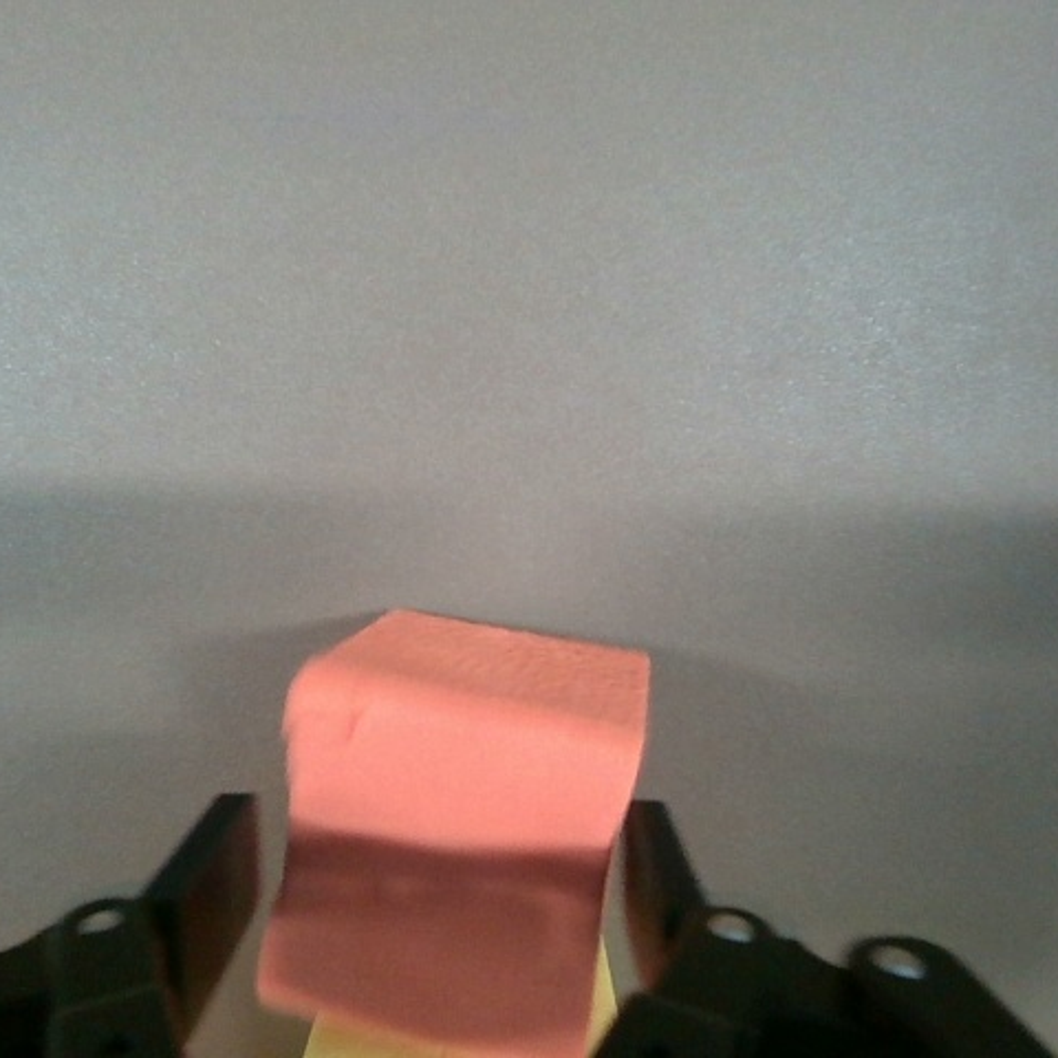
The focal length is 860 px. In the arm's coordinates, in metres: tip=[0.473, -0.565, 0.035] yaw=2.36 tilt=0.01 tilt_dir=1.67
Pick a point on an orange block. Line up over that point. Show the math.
Orange block: at (457, 849)
Going straight down, the gripper lands at: (440, 861)
Offset right in the image ~ 0.005 m
Offset up in the image ~ 0.013 m
Image right, in the arm's axes = (cos(yaw), sin(yaw)) = (cos(2.36), sin(2.36)) = (-0.710, 0.704)
Image up, in the arm's axes = (-sin(yaw), cos(yaw)) = (-0.704, -0.710)
Move = offset right * image right + offset up * image up = 0.005 * (-0.710, 0.704) + 0.013 * (-0.704, -0.710) = (-0.013, -0.006) m
Goal = tip + move = (0.473, -0.565) + (-0.013, -0.006) = (0.460, -0.571) m
Distance to move = sqrt((-0.013)**2 + (-0.006)**2) = 0.014 m
Lined up before the move (within 0.02 m)? 0.014 < 0.02, so yes
